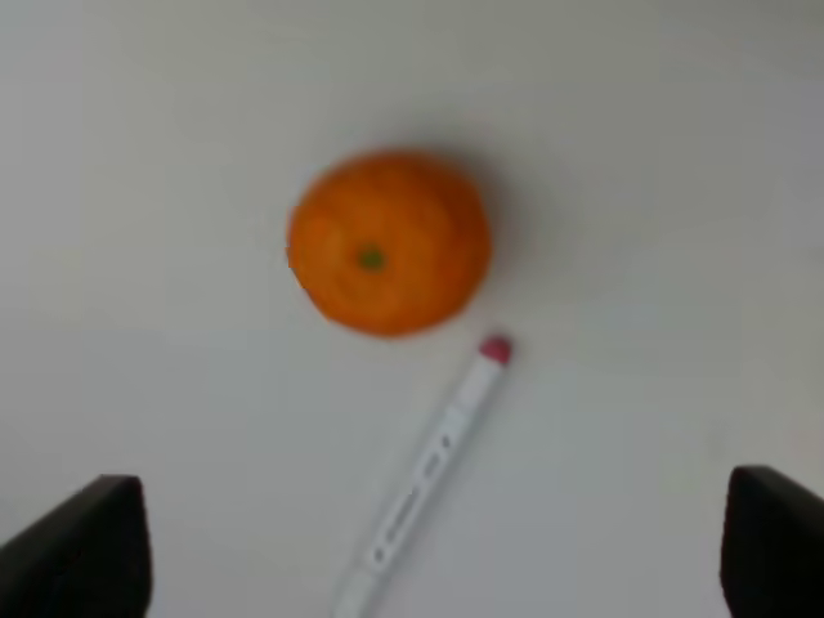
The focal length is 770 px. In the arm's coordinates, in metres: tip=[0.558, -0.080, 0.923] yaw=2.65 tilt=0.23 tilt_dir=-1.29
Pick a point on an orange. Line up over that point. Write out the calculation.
Orange: pixel (390, 250)
Going straight down, the gripper lands at: (499, 278)
Offset right in the picture ≈ -0.033 m
Offset up in the picture ≈ 0.021 m
Picture right, in the arm's axes = (cos(yaw), sin(yaw)) = (cos(2.65), sin(2.65)) = (-0.882, 0.472)
Picture up, in the arm's axes = (-sin(yaw), cos(yaw)) = (-0.472, -0.882)
Move = offset right · picture right + offset up · picture up = -0.033 · (-0.882, 0.472) + 0.021 · (-0.472, -0.882) = (0.019, -0.034) m
New position = tip + move = (0.558, -0.080) + (0.019, -0.034) = (0.577, -0.114) m
Distance to move = √(0.019² + (-0.034)²) = 0.039 m
Lined up to begin with (within 0.02 m)? 0.039 ≥ 0.02, so no
